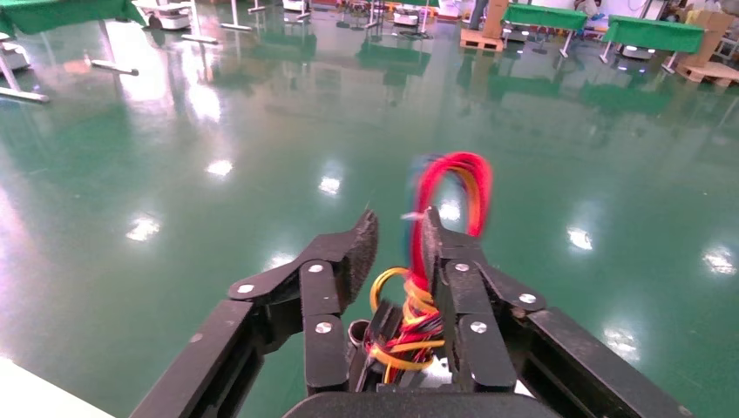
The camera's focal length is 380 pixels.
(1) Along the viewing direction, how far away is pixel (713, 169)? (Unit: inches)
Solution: Around 119.4 inches.
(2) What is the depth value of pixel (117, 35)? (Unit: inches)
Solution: About 181.7 inches from the camera.
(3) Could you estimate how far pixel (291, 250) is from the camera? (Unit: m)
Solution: That's 1.831 metres.
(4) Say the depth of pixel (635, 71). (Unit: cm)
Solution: I'd say 553.3 centimetres.
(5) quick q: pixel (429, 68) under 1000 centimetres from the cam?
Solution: yep
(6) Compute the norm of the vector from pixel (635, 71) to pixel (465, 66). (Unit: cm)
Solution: Approximately 281.3 centimetres.
